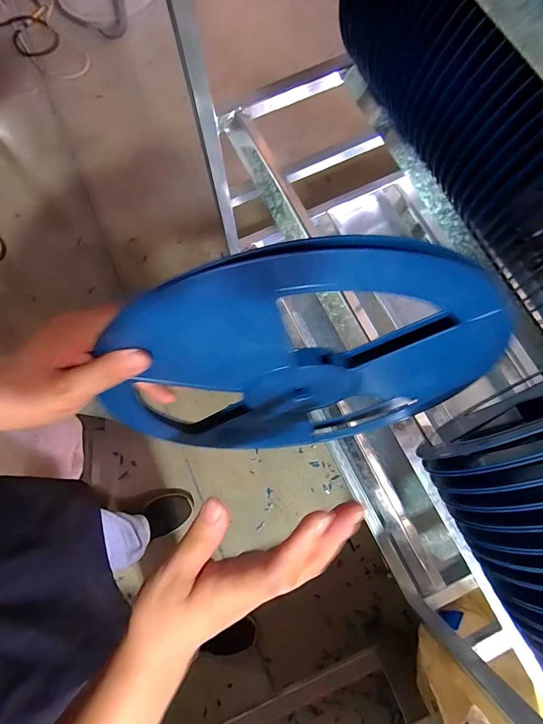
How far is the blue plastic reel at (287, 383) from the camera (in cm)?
32.2
